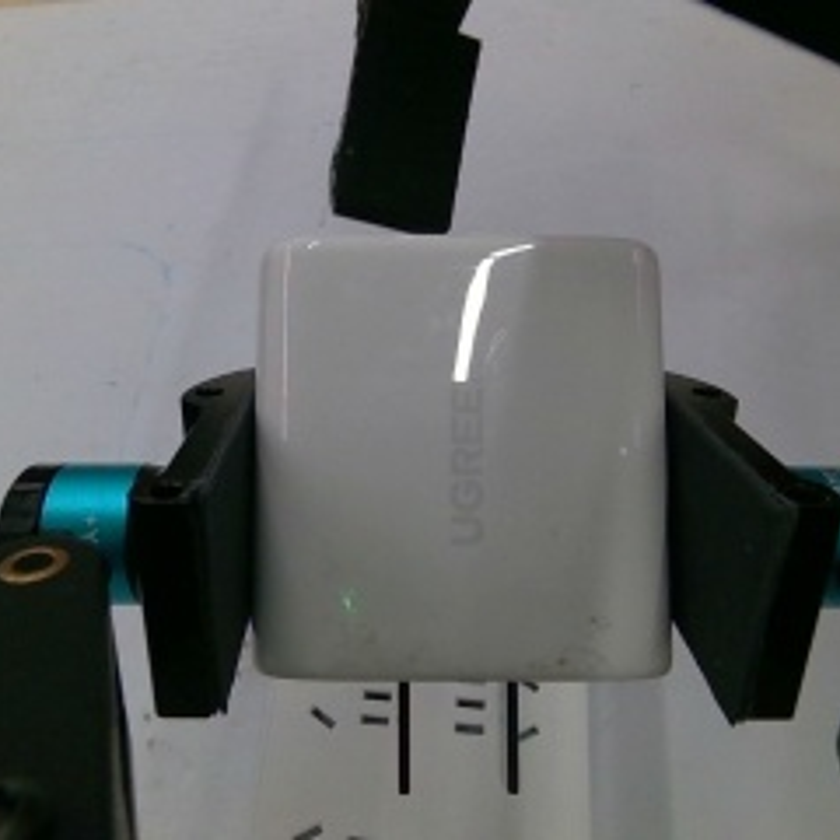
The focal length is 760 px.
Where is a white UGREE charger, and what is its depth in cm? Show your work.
Location: (460, 372)
Opposite edges: (260, 458), (663, 458)
Apparent size = 663 - 260 = 403 px
Real size ~ 4.7 cm
Distance from the camera = focal length * real size / apparent size = 760 * 4.7 / 403 = 8.9 cm
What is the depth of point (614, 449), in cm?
8.7
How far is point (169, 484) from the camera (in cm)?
7.5
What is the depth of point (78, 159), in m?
0.380
